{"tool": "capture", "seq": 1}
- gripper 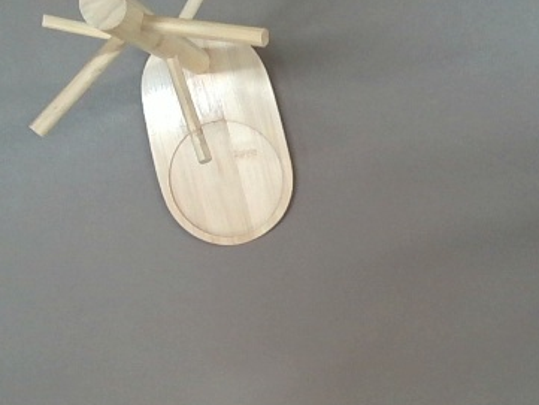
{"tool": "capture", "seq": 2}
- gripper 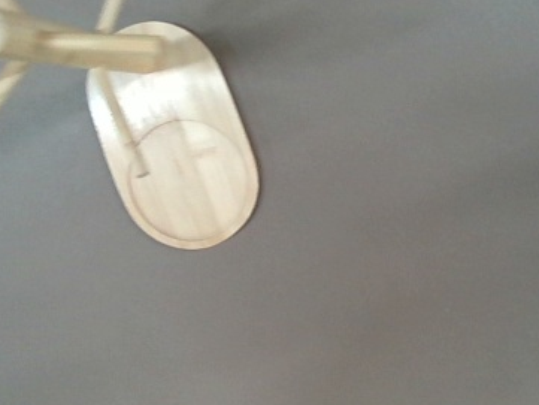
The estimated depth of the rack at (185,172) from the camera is 580 mm.
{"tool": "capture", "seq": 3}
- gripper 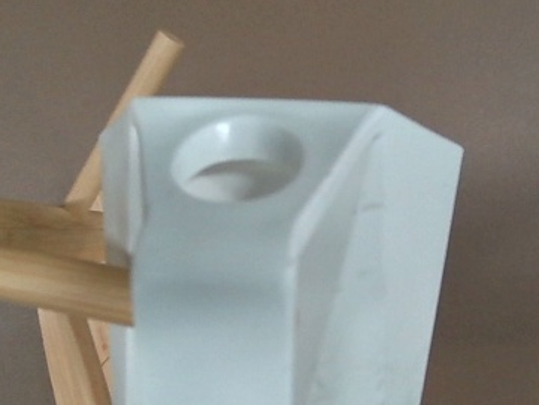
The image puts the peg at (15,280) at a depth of 98 mm.
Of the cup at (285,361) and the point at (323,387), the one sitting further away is the point at (323,387).
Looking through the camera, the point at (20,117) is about 371 mm away.
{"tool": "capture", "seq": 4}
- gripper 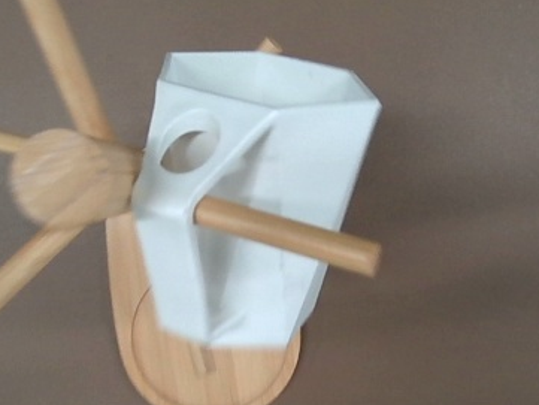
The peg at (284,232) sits 163 mm from the camera.
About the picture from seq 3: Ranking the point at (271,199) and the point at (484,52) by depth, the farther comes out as the point at (484,52).
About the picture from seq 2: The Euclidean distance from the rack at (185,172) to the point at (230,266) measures 107 mm.
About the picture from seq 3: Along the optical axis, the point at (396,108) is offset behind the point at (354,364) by 267 mm.
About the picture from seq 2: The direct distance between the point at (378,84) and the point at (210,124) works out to 166 mm.
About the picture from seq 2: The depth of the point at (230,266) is 603 mm.
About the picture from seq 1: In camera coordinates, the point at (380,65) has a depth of 594 mm.
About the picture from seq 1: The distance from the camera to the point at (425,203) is 609 mm.
